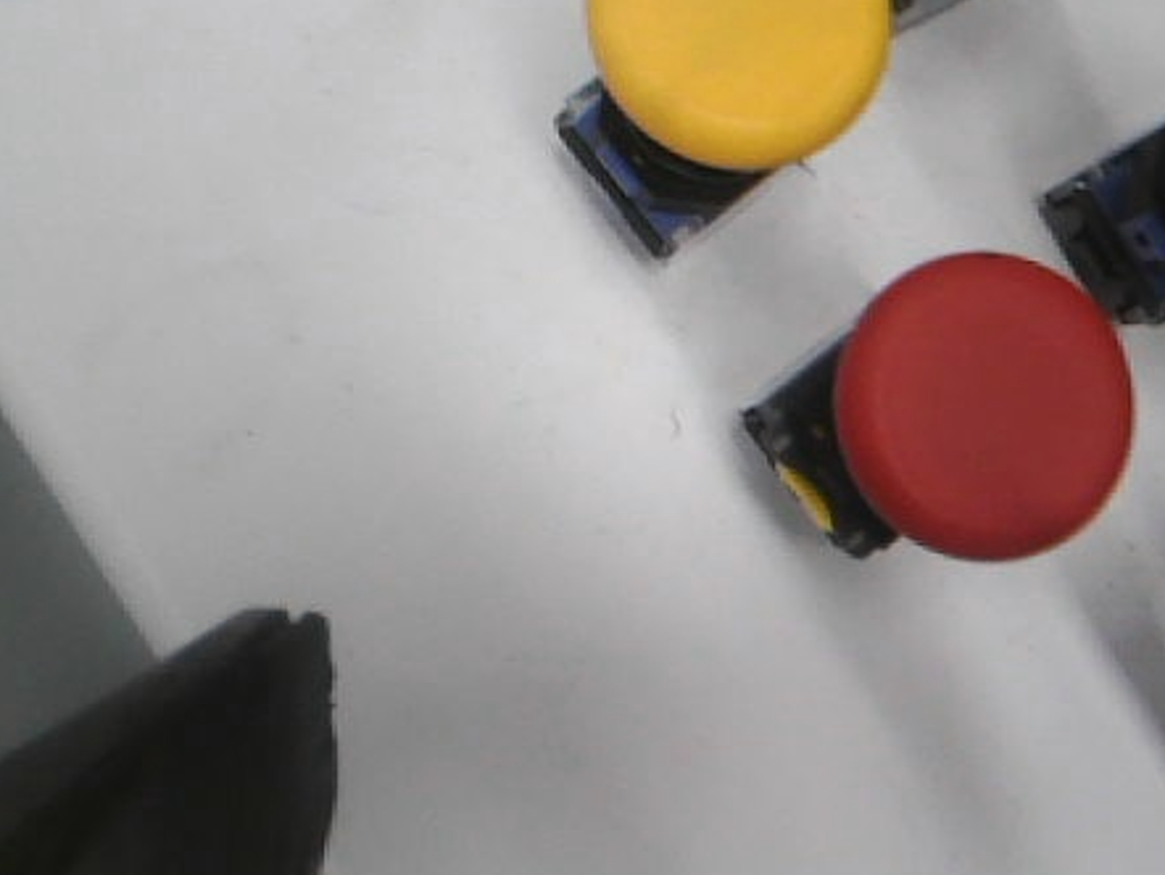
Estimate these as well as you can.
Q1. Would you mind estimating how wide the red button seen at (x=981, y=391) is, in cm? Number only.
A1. 3.8

